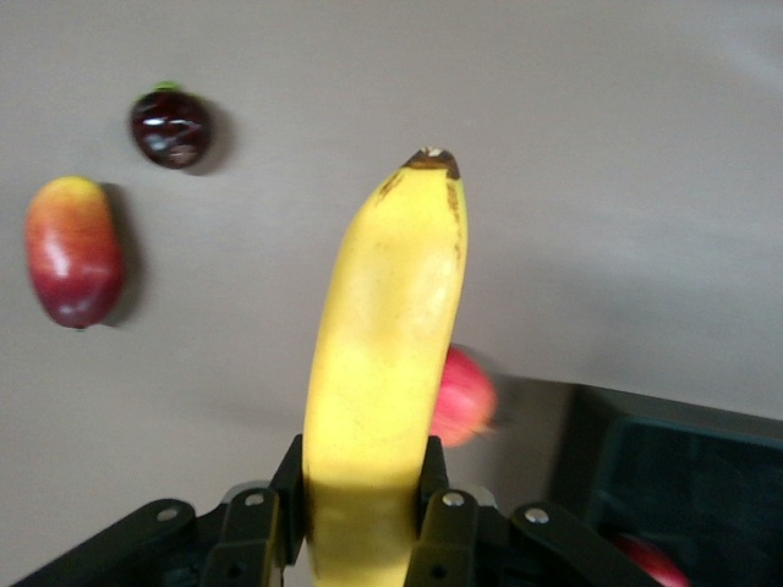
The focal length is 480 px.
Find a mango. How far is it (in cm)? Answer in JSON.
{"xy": [74, 250], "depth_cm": 36.2}
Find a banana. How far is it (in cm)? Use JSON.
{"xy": [392, 355], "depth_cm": 11.5}
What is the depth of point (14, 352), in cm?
42.7
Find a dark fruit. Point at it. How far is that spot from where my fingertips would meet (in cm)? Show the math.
Where the fingertips would meet: pixel (365, 478), depth ≈ 16.4 cm
Dark fruit: pixel (171, 126), depth ≈ 35.2 cm
Forward = object depth - fingertip depth = 35.2 - 16.4 = 18.8 cm
Right of the fingertips ≈ -15.7 cm
Down from the fingertips ≈ -19.1 cm
Distance = sqrt(forward^2 + right^2 + down^2) = sqrt(18.8^2 + (-15.7)^2 + (-19.1)^2) = 31.1 cm
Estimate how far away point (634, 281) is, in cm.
40.7
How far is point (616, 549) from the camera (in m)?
0.098
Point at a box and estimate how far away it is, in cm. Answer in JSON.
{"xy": [685, 465], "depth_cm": 42.7}
